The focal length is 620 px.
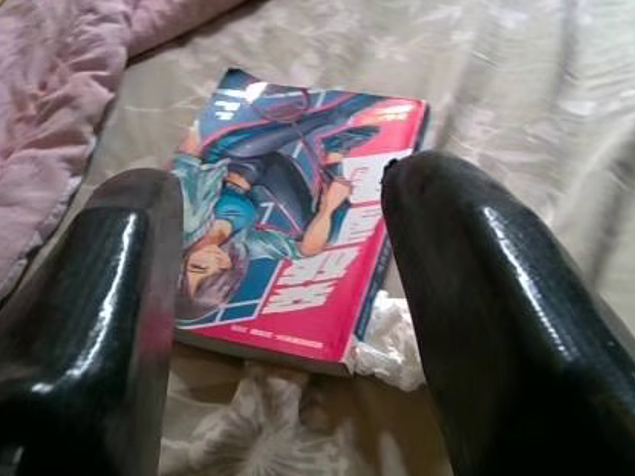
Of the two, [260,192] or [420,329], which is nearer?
[420,329]

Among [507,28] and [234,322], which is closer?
[234,322]

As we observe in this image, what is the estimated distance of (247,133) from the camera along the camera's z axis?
407 millimetres

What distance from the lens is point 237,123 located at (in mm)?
413

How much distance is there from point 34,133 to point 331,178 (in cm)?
20.7

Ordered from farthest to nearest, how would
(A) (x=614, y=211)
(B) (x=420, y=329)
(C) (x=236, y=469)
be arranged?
(A) (x=614, y=211) → (C) (x=236, y=469) → (B) (x=420, y=329)

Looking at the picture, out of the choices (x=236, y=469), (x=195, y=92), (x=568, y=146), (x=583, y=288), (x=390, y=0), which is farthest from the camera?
(x=390, y=0)

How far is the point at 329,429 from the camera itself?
11.35 inches

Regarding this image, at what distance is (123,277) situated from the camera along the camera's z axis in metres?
0.063

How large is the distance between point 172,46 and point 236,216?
217mm

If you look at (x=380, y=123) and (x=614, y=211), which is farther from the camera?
(x=380, y=123)

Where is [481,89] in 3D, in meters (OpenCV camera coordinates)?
(0.115, -0.105, 0.439)

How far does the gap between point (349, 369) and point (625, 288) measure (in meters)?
0.154

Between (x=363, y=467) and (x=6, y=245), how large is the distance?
237 mm

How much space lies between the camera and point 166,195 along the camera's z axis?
82 mm

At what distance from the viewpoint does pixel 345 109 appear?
41.8 centimetres

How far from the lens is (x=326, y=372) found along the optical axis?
0.295 m

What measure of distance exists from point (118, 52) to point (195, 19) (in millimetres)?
90

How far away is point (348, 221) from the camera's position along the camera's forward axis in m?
0.348

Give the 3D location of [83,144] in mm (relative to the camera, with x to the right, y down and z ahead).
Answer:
(-160, -64, 407)

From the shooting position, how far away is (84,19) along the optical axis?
0.442 metres

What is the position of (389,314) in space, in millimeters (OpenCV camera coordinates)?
(35, 38, 307)

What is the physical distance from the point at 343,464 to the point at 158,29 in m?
0.370
